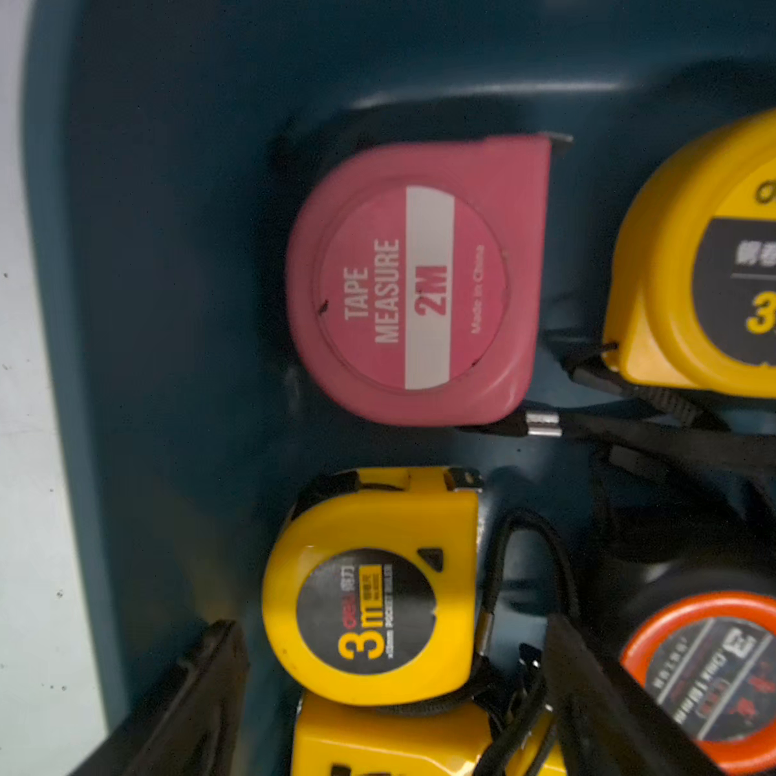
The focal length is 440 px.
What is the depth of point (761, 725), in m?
0.095
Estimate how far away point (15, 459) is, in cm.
13.1
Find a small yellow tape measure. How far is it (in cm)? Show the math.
Pixel: (377, 604)
Edge pixels: (263, 582), (475, 588)
Apparent span = sqrt((475 - 263)^2 + (588 - 582)^2) = 212 px
Physical span ≈ 5.0 cm
Distance = focal length * physical span / apparent span = 440 * 5.0 / 212 = 10.4 cm
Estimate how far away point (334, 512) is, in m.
0.101
